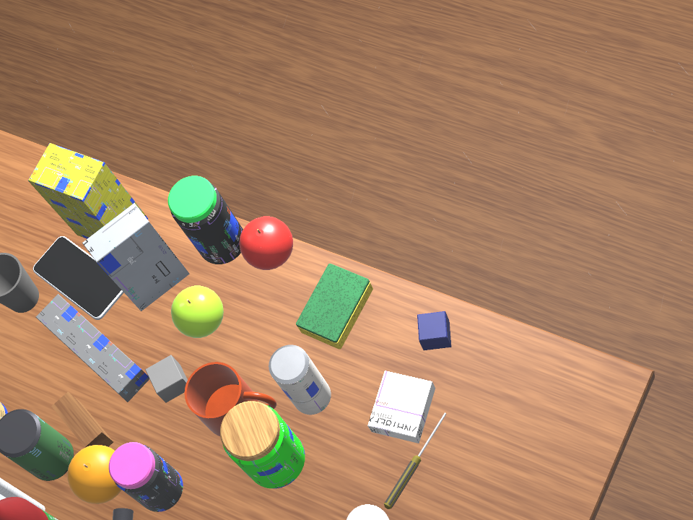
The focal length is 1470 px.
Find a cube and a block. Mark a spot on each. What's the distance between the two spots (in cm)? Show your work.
Cube: at (167, 378), depth ~ 199.6 cm
Block: at (81, 422), depth ~ 199.2 cm
Difference in the image plane ~ 13.1 cm
Depth difference = 199.6 - 199.2 = 0.4 cm
Total distance = sqrt(difference in the image plane**2 + depth difference**2) = sqrt(13.1**2 + 0.4**2) = 13.1 cm
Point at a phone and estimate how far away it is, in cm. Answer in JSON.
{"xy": [78, 277], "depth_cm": 213.0}
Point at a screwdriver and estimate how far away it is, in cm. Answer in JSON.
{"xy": [407, 474], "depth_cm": 189.9}
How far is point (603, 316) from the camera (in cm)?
290.6
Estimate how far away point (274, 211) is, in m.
3.164
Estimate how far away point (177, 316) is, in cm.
201.2
